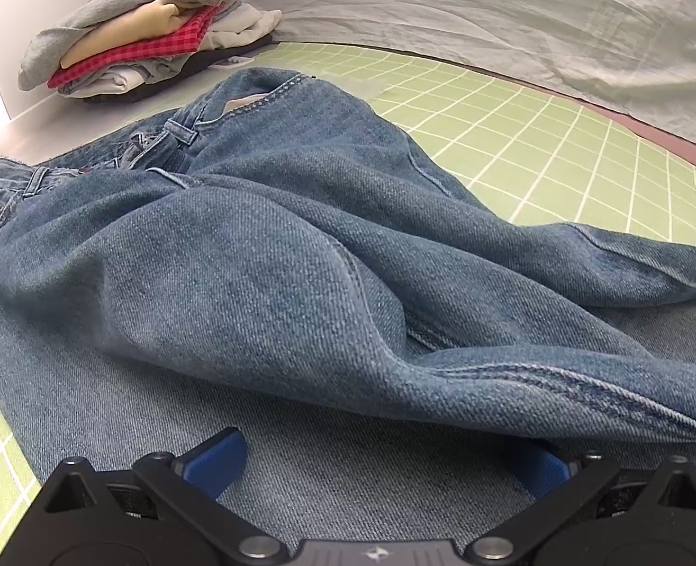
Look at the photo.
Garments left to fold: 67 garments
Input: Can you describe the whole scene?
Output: A pair of blue jeans lies loosely crumpled on a light green surface with a white grid pattern. A black gripper with blue fingertips is at the bottom edge, and a pile of folded cloth items sits at the upper left. A pale, wrinkled sheet of fabric hangs along the back.
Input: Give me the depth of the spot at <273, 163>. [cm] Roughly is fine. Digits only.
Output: 19
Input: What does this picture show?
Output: It shows a gripper close to a pair of rumpled blue jeans on a green gridded surface, with a stack of folded fabric behind them.
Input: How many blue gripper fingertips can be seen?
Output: Two fingertips.
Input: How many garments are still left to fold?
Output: There are 67 garments left to fold.
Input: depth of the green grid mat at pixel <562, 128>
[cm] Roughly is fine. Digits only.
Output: 34
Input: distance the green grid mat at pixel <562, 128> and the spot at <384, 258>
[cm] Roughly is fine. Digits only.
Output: 32
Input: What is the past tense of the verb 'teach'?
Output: Taught.
